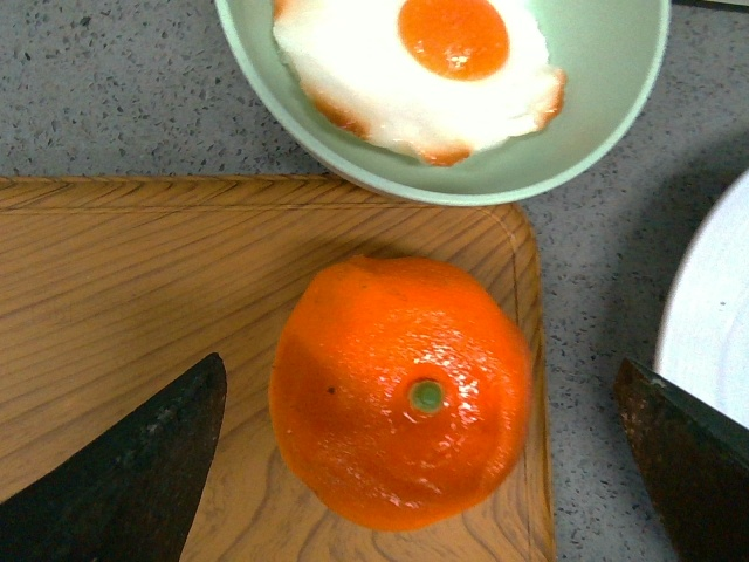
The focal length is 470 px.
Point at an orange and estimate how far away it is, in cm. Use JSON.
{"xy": [402, 383], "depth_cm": 10.6}
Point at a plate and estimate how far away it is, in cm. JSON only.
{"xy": [703, 340], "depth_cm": 16.6}
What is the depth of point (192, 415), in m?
0.08
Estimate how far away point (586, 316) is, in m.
0.19
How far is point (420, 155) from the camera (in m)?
0.15
